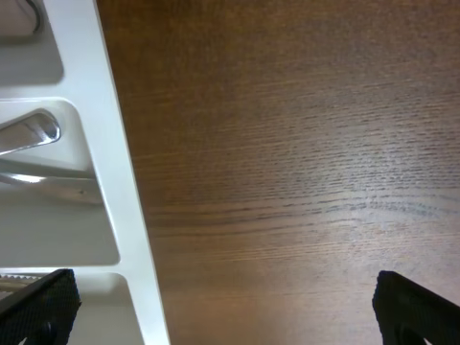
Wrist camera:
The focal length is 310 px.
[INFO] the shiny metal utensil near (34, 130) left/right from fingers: left by 11.2 cm
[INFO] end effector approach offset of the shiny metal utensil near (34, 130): 10.4 cm
